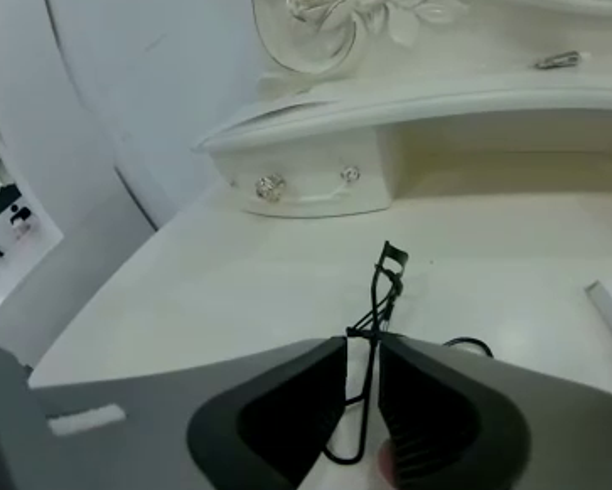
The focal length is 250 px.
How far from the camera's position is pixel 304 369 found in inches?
3.19

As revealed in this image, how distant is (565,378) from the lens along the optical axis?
69 millimetres

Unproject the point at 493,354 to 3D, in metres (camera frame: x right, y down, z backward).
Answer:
(0.082, 0.054, -0.093)

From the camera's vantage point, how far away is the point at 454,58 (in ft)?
0.541

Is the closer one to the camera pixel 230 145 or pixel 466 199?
pixel 466 199

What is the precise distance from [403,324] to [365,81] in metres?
0.207

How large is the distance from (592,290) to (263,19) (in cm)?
36.6

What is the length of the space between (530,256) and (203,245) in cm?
28.0

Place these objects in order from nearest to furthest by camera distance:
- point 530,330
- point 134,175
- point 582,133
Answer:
point 530,330 → point 582,133 → point 134,175

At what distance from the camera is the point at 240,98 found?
0.352m

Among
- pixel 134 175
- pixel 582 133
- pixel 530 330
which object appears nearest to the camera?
pixel 530 330

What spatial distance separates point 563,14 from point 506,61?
0.068 m

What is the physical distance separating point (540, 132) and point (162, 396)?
313mm

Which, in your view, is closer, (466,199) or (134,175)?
(466,199)

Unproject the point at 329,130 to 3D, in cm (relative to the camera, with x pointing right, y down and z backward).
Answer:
(1.3, -7.3, -15.1)

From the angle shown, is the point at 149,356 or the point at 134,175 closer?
the point at 149,356

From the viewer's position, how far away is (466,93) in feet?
0.348

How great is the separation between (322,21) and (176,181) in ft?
1.723

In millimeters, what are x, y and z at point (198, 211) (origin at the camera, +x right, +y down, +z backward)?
(-145, -42, -339)

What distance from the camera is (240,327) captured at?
0.541 feet

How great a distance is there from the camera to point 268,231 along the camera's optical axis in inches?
9.41

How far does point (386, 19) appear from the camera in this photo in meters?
0.173

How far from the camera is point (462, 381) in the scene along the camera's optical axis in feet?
0.196
